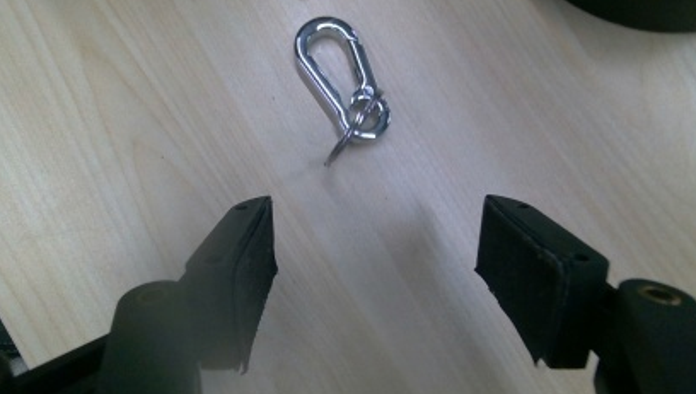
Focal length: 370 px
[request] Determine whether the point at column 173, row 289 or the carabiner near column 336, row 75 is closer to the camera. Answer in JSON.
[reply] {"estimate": "point at column 173, row 289"}
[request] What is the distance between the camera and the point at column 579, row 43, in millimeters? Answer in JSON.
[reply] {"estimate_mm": 140}
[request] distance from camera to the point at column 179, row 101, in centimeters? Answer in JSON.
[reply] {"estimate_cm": 13.3}
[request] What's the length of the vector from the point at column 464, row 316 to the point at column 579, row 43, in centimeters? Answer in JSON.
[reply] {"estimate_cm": 11.1}
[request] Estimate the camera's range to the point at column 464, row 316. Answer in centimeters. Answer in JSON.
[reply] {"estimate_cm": 13.3}
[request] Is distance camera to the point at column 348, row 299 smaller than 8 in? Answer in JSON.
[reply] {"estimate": true}
